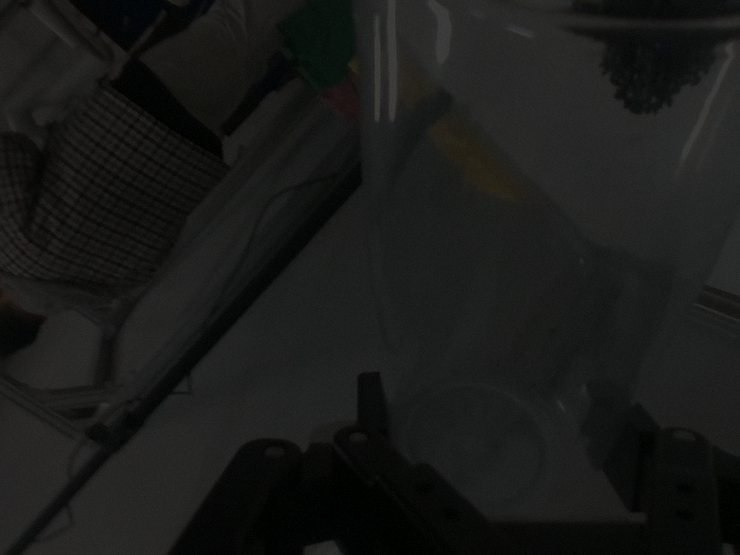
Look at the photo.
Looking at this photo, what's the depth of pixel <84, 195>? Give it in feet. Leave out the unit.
4.1
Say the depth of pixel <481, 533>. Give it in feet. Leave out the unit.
0.3
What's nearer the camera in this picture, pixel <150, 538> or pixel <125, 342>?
pixel <150, 538>
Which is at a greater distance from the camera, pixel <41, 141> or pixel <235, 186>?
pixel <235, 186>
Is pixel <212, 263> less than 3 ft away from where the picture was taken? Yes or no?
no
